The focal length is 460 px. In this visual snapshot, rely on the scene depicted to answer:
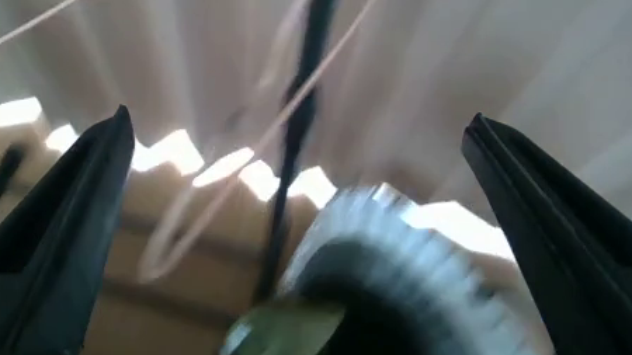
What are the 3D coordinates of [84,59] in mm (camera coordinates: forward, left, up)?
(880, 476, 243)

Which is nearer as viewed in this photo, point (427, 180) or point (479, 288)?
point (479, 288)

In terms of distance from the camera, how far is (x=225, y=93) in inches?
37.69

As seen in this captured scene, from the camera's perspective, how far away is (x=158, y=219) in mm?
1065

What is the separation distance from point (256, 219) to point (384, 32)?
21.71 inches

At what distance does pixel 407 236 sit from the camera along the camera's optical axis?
0.778 metres

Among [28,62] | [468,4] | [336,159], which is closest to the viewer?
[468,4]

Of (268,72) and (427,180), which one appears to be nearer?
(268,72)

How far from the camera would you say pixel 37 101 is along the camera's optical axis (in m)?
1.015

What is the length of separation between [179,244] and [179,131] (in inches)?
10.81

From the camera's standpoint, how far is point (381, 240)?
0.836 m

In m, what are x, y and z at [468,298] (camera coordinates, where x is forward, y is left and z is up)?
(0.740, -0.231, -0.184)

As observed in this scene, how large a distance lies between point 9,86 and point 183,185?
1.516 feet

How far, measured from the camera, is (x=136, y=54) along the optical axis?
0.860 metres

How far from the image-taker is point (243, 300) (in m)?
1.040

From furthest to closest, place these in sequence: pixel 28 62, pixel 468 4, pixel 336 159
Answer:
1. pixel 336 159
2. pixel 28 62
3. pixel 468 4

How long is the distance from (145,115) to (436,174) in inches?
28.05

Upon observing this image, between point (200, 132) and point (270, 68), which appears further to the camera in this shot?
point (200, 132)

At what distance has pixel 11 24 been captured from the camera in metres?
0.801

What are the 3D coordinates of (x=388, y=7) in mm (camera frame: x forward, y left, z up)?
(723, -113, 270)

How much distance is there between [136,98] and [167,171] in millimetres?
211

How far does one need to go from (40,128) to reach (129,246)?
1.220 feet

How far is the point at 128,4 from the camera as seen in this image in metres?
0.744
